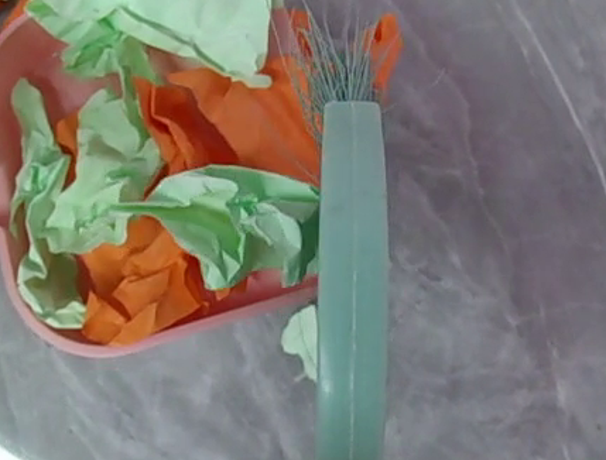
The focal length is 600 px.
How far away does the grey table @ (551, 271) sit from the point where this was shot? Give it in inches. 15.6 inches
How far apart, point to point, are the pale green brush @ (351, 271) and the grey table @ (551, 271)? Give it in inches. 14.2 inches
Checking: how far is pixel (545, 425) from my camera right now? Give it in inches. 15.0 inches
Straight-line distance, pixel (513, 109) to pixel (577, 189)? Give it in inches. 3.0 inches
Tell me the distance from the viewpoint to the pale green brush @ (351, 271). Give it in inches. 3.1 inches
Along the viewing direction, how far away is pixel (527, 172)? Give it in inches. 15.9 inches
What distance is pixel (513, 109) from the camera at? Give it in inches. 16.1 inches
